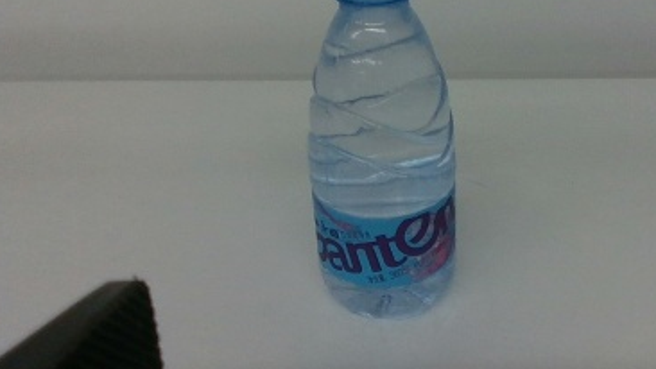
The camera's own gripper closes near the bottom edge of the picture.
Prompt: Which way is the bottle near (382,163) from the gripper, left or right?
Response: Left.

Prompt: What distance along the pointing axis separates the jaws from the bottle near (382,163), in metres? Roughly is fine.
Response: About 0.19 metres.

